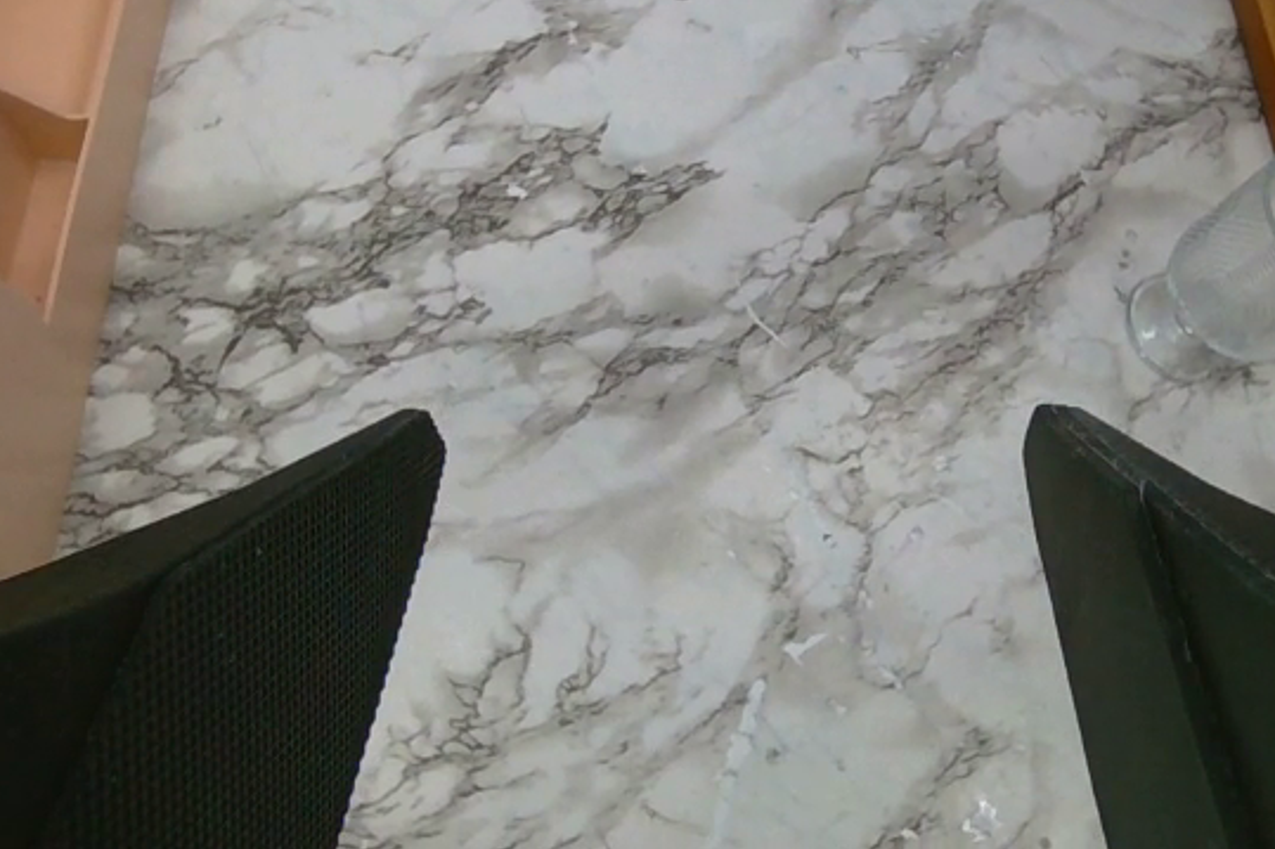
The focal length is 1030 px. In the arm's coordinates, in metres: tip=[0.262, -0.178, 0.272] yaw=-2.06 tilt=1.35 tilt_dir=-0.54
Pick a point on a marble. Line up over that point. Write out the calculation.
Marble: at (684, 152)
Where the gripper would land: (603, 666)
Error right in the image ≈ 0.020 m
Error up in the image ≈ 0.224 m
Image right, in the arm's axes = (cos(yaw), sin(yaw)) = (cos(-2.06), sin(-2.06)) = (-0.470, -0.883)
Image up, in the arm's axes = (-sin(yaw), cos(yaw)) = (0.883, -0.470)
Move = error right × image right + error up × image up = 0.020 × (-0.470, -0.883) + 0.224 × (0.883, -0.470) = (0.188, -0.123) m
Target = tip + move = (0.262, -0.178) + (0.188, -0.123) = (0.450, -0.301) m
Length of the move = √(0.188² + (-0.123)²) = 0.225 m
Lined up before the move (within 0.02 m)? 0.225 ≥ 0.02, so no
